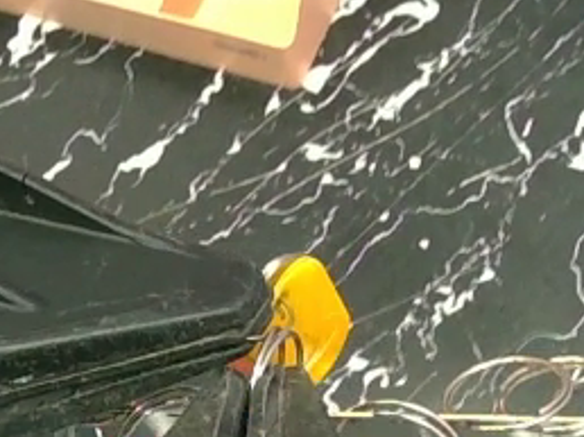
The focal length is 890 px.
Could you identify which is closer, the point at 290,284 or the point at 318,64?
the point at 290,284

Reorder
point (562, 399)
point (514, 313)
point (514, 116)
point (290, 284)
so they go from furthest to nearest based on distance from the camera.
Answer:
point (514, 116) > point (514, 313) > point (562, 399) > point (290, 284)

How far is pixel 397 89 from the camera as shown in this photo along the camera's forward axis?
51.5 centimetres

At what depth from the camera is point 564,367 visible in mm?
432

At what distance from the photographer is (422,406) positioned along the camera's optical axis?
1.427ft

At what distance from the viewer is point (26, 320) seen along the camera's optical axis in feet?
0.433

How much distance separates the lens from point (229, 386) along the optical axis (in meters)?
0.129

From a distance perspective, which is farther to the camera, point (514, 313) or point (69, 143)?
point (69, 143)

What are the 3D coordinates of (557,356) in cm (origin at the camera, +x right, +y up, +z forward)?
(13.2, -6.9, 43.7)

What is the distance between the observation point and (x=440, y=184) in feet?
1.594

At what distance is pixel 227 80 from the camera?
0.535 meters

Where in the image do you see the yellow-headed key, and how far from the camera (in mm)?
(311, 313), 169 mm

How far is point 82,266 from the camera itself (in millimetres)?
145

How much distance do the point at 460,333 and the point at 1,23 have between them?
1.154 ft

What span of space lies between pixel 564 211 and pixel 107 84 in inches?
10.92

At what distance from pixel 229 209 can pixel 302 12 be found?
113mm

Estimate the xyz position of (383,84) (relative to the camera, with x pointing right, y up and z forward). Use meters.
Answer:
(0.053, 0.076, 0.518)

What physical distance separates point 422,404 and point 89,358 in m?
0.326
